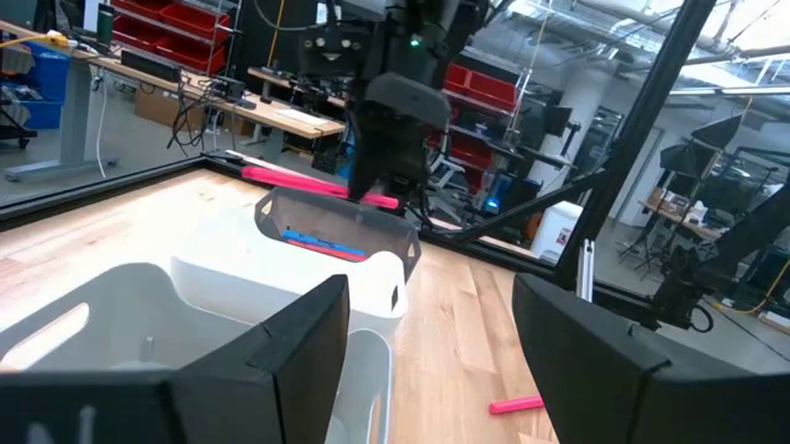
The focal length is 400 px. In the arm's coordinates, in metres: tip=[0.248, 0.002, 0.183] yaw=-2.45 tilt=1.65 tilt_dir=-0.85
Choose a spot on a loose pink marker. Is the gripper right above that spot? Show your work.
Loose pink marker: at (515, 403)
Spot straight below the gripper: below the picture
Gap right in the picture ≈ 0.171 m
Gap up in the picture ≈ 0.231 m
Picture right, in the arm's axes = (cos(yaw), sin(yaw)) = (cos(-2.45), sin(-2.45)) = (-0.770, -0.638)
Picture up, in the arm's axes = (-sin(yaw), cos(yaw)) = (0.638, -0.770)
Move = gap right × picture right + gap up × picture up = 0.171 × (-0.770, -0.638) + 0.231 × (0.638, -0.770) = (0.016, -0.287) m
Target = tip + move = (0.248, 0.002) + (0.016, -0.287) = (0.264, -0.285) m
Length of the move = √(0.016² + (-0.287)²) = 0.287 m
Lined up (within 0.02 m)? 0.287 ≥ 0.02, so no
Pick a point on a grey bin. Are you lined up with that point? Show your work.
Grey bin: at (149, 323)
Spot straight below the gripper: below the picture
Gap right in the picture ≈ -0.141 m
Gap up in the picture ≈ 0.144 m
Picture right, in the arm's axes = (cos(yaw), sin(yaw)) = (cos(-2.45), sin(-2.45)) = (-0.770, -0.638)
Picture up, in the arm's axes = (-sin(yaw), cos(yaw)) = (0.638, -0.770)
Move = gap right × picture right + gap up × picture up = -0.141 × (-0.770, -0.638) + 0.144 × (0.638, -0.770) = (0.200, -0.021) m
Target = tip + move = (0.248, 0.002) + (0.200, -0.021) = (0.448, -0.019) m
Length of the move = √(0.200² + (-0.021)²) = 0.201 m
Lined up (within 0.02 m)? 0.201 ≥ 0.02, so no
